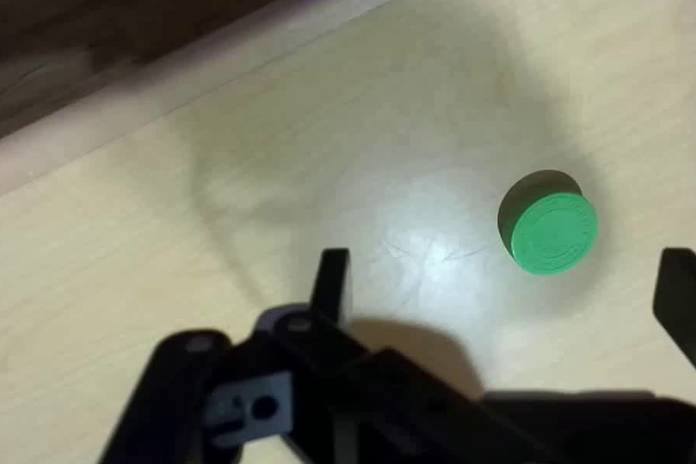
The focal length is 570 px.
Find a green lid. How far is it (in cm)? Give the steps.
Location: (549, 238)
Endpoints: (509, 250), (596, 216)
Size in the image = √((596 − 509)² + (250 − 216)²) = 93 px
Actual size ≈ 7.1 cm
Distance = focal length × actual size ÷ size in the image = 570 × 7.1 ÷ 93 = 43.5 cm
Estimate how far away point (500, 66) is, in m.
0.376
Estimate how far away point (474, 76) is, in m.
0.374
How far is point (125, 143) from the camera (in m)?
0.343
